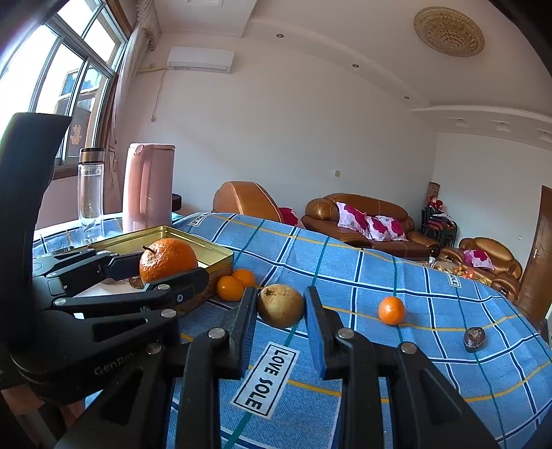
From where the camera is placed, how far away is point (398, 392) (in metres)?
0.047

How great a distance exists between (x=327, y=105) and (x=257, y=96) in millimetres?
993

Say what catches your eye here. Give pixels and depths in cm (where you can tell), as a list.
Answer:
- blue checked cloth (362, 276): 37.0 cm
- yellow-brown round fruit (281, 311): 10.5 cm
- tray (214, 254): 35.8 cm
- dark fruit (474, 339)

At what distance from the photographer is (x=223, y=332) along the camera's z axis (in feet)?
0.248

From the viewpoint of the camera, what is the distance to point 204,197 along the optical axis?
7.976 ft

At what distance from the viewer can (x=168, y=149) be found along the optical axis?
41.0cm

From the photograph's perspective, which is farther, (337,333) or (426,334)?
(426,334)

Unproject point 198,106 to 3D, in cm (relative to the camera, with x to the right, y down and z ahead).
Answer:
(-93.9, -155.1, 202.7)

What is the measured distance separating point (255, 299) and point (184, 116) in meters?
2.637

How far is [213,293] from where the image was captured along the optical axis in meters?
0.290

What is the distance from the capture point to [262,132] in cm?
237.5

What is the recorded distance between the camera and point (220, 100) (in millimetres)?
2076

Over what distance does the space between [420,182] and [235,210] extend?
3.875m

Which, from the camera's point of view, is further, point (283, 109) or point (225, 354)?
point (283, 109)

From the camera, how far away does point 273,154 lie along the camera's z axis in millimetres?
2511

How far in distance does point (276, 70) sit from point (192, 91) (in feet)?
3.587

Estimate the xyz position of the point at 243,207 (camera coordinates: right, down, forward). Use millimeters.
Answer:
(-224, -198, 1337)

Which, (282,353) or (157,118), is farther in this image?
(157,118)
